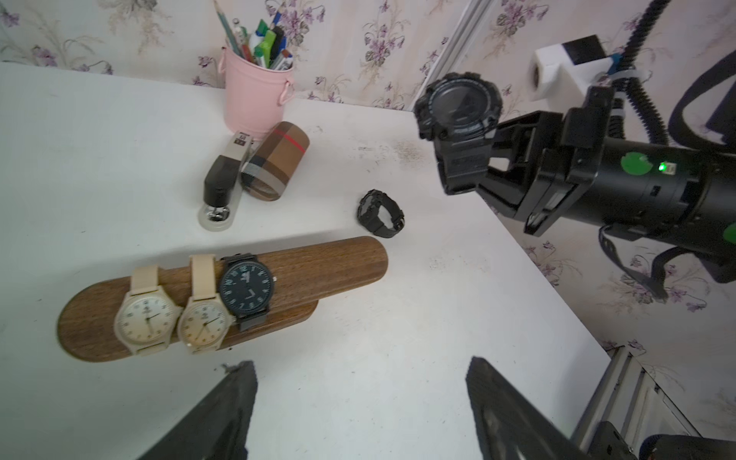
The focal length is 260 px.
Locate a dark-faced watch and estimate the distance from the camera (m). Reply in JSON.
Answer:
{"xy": [246, 288], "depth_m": 0.204}

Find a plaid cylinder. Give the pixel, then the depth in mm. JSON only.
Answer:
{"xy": [275, 163], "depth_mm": 369}

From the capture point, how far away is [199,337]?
18.1 centimetres

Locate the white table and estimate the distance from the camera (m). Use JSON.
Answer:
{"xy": [100, 160], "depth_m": 0.308}

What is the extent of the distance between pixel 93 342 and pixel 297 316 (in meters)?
0.156

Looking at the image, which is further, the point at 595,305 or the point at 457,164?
the point at 595,305

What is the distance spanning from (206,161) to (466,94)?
35.5cm

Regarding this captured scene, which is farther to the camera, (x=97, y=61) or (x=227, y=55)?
(x=97, y=61)

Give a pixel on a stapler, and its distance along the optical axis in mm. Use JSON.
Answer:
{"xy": [223, 186], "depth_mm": 284}

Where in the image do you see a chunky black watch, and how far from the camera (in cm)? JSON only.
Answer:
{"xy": [459, 106], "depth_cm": 16.3}

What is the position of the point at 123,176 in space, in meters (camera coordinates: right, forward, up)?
(-0.287, 0.307, 0.056)

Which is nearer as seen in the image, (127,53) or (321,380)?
(321,380)

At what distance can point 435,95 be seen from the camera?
0.555 feet

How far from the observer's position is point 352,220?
419 millimetres

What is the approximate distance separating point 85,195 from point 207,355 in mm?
216

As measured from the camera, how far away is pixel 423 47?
672 mm

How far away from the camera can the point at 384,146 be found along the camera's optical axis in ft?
1.947

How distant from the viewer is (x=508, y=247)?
1.850 feet

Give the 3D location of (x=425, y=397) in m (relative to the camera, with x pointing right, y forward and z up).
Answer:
(0.073, 0.306, -0.190)

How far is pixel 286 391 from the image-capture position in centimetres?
25.3

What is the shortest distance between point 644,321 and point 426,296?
0.476 metres

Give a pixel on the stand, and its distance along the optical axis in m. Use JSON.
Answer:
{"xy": [319, 263], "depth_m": 0.249}

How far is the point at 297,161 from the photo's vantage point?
0.404 meters
